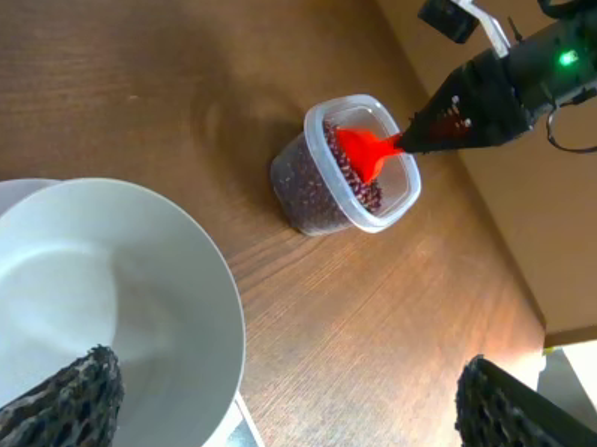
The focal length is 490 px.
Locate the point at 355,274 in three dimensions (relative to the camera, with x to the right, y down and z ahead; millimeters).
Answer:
(55, 49, 473)

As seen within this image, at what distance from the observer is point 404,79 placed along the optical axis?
31.02 inches

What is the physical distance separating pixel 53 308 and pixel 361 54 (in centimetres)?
59.3

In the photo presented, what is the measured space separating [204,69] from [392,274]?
28.5 cm

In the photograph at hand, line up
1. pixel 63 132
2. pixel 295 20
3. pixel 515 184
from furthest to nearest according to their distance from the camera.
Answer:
1. pixel 515 184
2. pixel 295 20
3. pixel 63 132

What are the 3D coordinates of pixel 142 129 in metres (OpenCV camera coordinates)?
(-0.111, -0.067, 0.344)

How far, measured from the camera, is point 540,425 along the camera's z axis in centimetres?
7.3

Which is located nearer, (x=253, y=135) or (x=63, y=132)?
(x=63, y=132)

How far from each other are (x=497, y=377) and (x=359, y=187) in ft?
1.11

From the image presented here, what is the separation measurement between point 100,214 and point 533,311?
0.80 meters

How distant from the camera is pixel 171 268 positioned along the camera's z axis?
0.24m

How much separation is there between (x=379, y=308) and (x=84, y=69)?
33.2 centimetres

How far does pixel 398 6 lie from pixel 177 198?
652 millimetres

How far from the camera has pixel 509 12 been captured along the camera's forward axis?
734 millimetres

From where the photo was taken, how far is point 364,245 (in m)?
0.50

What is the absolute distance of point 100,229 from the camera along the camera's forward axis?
0.23 m

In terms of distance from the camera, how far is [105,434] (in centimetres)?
9.4

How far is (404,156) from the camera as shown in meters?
0.50

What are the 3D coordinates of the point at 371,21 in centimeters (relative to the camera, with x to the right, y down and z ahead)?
(11.9, -32.9, 78.2)

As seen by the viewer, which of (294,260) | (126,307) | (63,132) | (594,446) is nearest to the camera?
(594,446)

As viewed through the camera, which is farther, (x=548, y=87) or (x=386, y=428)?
(x=386, y=428)

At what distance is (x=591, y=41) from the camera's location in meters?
0.32

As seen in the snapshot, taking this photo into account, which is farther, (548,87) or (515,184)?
(515,184)
